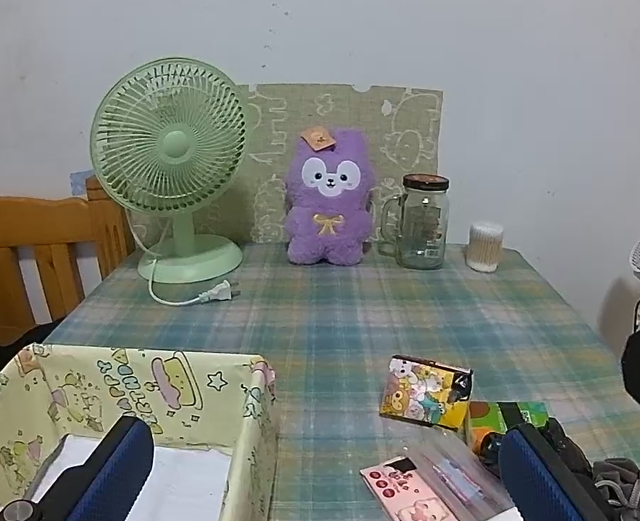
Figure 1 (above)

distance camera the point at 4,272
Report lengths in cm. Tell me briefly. 78.1 centimeters, roughly.
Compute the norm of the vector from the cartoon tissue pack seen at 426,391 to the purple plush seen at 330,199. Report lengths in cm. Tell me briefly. They're about 38.2 centimeters apart.
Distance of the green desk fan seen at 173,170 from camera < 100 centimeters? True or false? true
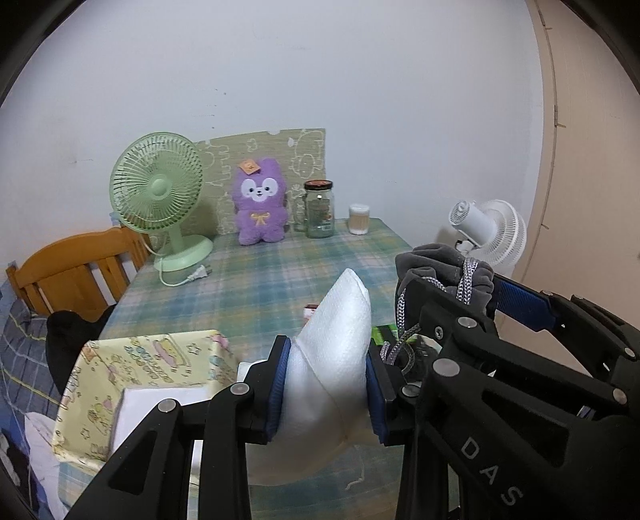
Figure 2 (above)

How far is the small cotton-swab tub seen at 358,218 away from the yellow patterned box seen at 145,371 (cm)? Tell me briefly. They're about 57.2 centimeters apart.
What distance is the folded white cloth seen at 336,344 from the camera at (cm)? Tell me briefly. It's 9.5 centimeters away.
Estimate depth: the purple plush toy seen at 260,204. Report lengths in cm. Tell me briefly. Maybe 56.6 centimeters.
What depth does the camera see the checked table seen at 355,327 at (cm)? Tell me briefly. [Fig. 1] 51.4 centimeters from the camera.
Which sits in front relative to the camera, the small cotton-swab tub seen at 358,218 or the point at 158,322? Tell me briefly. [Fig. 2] The point at 158,322 is nearer the lens.
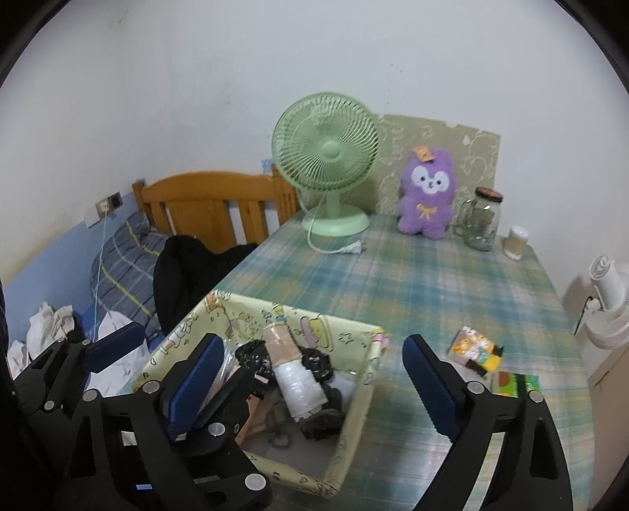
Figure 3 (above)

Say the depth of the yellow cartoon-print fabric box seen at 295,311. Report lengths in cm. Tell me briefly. 23.7 centimeters, roughly.
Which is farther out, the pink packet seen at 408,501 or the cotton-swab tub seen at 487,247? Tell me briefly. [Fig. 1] The more distant is the cotton-swab tub.
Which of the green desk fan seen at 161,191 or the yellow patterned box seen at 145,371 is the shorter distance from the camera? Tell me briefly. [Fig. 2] The yellow patterned box is closer to the camera.
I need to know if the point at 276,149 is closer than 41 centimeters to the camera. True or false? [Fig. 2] false
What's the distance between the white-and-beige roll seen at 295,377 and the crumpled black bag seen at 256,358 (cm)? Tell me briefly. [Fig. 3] approx 5.3 centimeters
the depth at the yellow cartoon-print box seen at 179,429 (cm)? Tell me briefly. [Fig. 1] The camera is 29.7 centimeters from the yellow cartoon-print box seen at 179,429.
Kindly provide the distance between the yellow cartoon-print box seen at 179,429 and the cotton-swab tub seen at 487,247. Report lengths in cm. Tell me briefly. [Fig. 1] Looks like 54.3 centimeters.
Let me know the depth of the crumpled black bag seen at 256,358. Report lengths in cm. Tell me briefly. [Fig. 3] Around 23.0 centimeters.
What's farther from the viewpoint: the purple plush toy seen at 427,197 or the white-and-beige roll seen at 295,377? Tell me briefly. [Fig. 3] The purple plush toy.
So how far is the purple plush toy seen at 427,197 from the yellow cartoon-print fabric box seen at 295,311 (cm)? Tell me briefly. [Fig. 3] About 43.1 centimeters, straight-line.
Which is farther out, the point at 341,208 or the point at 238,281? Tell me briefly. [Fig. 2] The point at 341,208, by depth.
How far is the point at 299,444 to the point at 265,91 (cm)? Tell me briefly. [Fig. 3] The distance is about 79.4 centimeters.
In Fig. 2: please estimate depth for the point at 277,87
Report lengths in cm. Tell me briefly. About 49.0 centimeters from the camera.
